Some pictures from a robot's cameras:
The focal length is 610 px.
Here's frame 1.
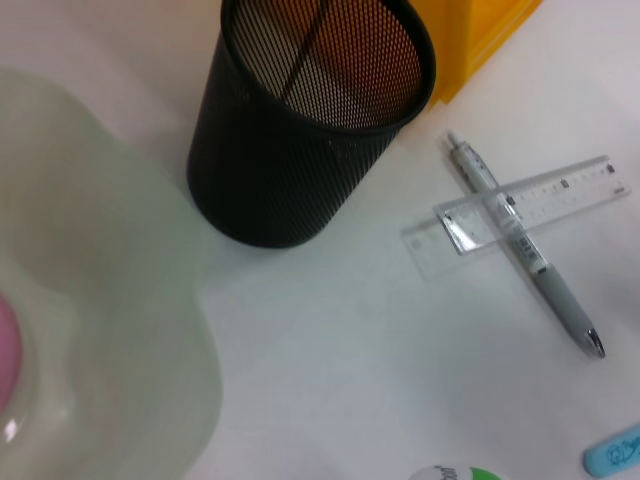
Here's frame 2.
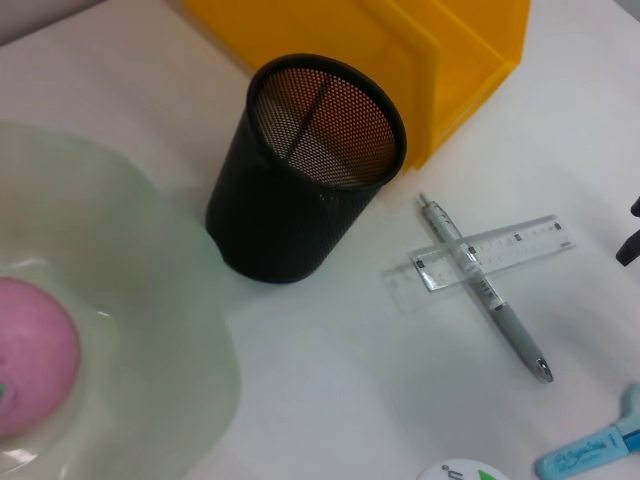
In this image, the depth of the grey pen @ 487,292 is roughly 404 mm.
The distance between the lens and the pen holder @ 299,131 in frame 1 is 210 mm.
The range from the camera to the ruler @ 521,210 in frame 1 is 348 mm.
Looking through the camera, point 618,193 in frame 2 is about 518 mm away.
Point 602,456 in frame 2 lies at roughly 374 mm from the camera.
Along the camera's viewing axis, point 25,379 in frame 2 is 243 mm out.
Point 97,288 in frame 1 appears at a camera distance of 250 mm.
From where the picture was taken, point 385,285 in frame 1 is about 311 mm away.
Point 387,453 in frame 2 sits 335 mm from the camera.
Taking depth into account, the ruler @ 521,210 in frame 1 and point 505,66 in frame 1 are 115 mm apart.
